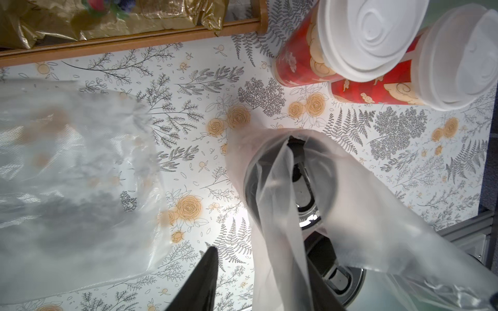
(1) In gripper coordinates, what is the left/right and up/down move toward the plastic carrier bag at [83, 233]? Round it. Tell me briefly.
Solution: Shift 27 cm left and 15 cm down.
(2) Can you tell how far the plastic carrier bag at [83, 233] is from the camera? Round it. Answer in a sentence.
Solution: The plastic carrier bag at [83, 233] is at a depth of 28 cm.
